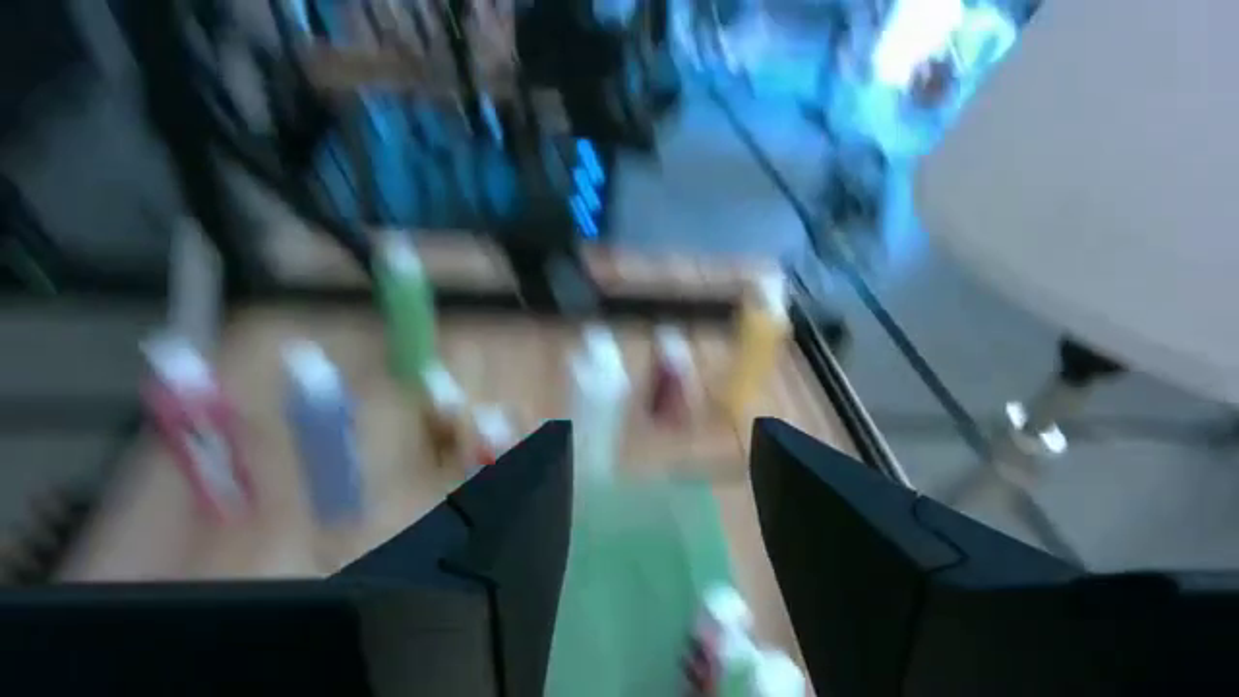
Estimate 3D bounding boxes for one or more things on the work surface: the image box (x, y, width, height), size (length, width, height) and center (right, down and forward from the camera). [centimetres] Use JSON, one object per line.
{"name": "pink bottle", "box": [141, 337, 113, 186], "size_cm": [5.4, 3.9, 16.5], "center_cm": [-33.2, 7.8, 49.1]}
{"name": "blue-purple bottle", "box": [285, 341, 79, 186], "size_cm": [4.4, 4.3, 16.4], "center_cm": [-23.6, 8.1, 51.0]}

